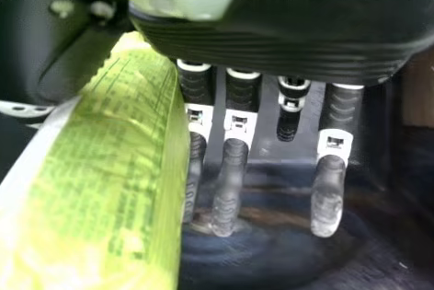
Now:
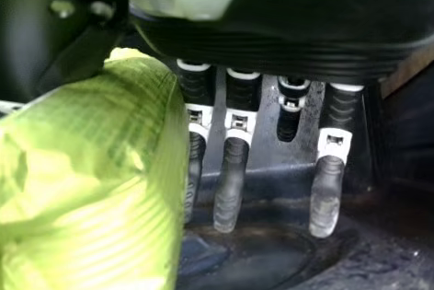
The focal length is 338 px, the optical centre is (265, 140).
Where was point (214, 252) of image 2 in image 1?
[261, 239]
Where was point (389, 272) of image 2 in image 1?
[382, 278]
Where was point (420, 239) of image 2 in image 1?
[411, 256]
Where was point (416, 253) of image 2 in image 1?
[404, 266]
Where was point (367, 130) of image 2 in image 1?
[387, 139]
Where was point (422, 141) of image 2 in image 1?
[426, 174]
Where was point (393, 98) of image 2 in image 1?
[410, 128]
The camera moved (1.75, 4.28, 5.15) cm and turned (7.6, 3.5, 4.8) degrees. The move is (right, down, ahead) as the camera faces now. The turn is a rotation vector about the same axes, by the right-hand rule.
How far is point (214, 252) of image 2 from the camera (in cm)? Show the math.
Same point in image 1: (261, 239)
Lens distortion: too large to triangulate
Depth ≈ 17.3 cm
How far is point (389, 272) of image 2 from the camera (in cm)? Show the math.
Same point in image 1: (382, 278)
Lens distortion: too large to triangulate
Depth ≈ 9.4 cm
